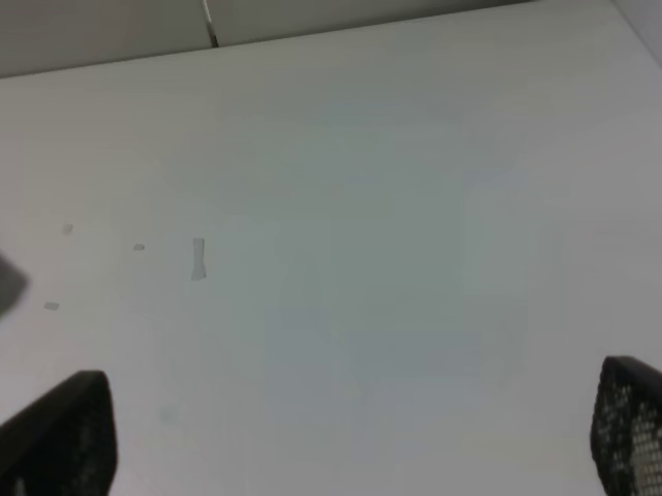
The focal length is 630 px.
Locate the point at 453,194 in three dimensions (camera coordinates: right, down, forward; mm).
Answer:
(94, -42, 496)

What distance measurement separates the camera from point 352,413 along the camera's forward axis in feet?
1.27

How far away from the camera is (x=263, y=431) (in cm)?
38.6

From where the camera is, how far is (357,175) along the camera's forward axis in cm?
52.0

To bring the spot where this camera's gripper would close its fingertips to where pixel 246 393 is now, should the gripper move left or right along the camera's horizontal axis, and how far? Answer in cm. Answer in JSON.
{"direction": "left", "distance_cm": 5.8}

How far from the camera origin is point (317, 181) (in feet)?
1.71

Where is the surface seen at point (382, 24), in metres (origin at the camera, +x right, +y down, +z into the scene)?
(0.051, -0.234, 0.659)

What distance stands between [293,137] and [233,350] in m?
0.22

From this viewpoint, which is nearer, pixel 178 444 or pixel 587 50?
pixel 178 444

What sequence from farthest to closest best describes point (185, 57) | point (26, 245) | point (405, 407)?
point (185, 57)
point (26, 245)
point (405, 407)

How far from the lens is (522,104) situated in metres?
0.56

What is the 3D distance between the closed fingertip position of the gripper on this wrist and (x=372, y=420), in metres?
0.28

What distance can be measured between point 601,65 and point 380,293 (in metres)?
0.32

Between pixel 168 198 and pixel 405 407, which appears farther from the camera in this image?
pixel 168 198

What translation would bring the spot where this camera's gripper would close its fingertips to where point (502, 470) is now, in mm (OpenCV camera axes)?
(92, 95, 238)

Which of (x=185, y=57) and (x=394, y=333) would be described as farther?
(x=185, y=57)

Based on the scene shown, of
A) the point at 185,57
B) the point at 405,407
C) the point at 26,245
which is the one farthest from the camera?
the point at 185,57

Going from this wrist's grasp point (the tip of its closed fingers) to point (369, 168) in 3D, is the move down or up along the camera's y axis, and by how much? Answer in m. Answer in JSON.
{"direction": "up", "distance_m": 0.096}

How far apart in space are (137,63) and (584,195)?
0.46 m

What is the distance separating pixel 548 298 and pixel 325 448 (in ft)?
0.59

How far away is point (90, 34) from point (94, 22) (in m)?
0.01

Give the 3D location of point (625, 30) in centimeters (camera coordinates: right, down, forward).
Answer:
(28.0, -21.0, 61.1)

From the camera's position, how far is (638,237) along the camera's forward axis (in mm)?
453

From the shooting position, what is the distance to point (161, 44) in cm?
65.0

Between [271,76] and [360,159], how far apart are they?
15.2 centimetres

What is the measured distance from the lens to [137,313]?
0.45 meters

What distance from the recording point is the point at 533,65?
0.59m
